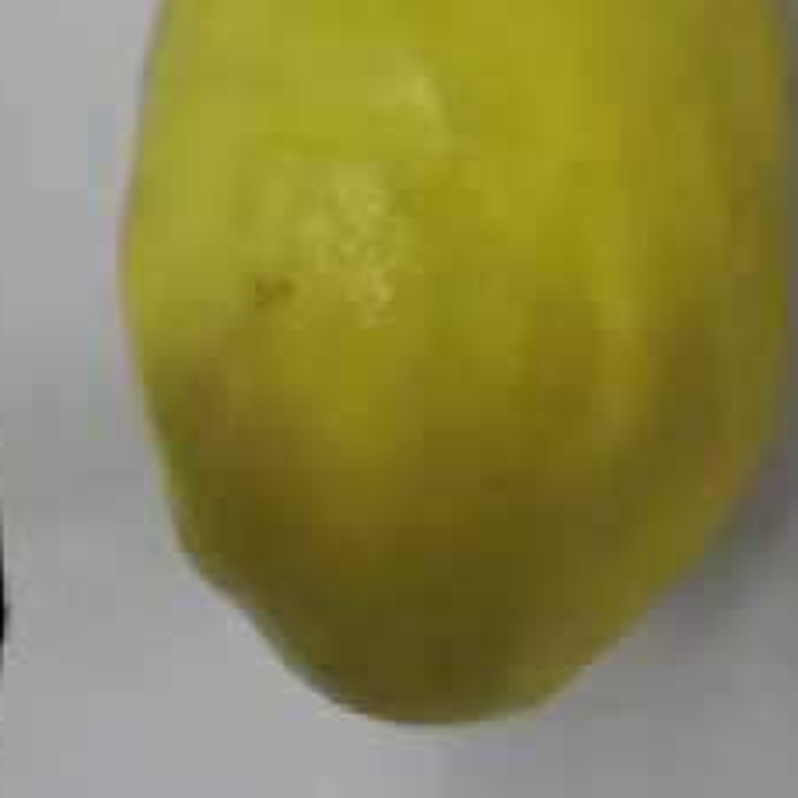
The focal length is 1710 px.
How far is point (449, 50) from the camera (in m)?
0.138
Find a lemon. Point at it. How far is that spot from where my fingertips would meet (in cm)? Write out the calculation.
Where the fingertips would meet: at (470, 513), depth ≈ 12.1 cm
Lemon: at (460, 218), depth ≈ 13.6 cm
Ahead = object depth - fingertip depth = 13.6 - 12.1 = 1.5 cm
Right of the fingertips ≈ -0.1 cm
Down from the fingertips ≈ -2.0 cm
Total distance = √(ahead² + right² + down²) = √(1.5² + (-0.1)² + (-2.0)²) = 2.5 cm
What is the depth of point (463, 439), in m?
0.138
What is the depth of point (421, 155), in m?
0.137
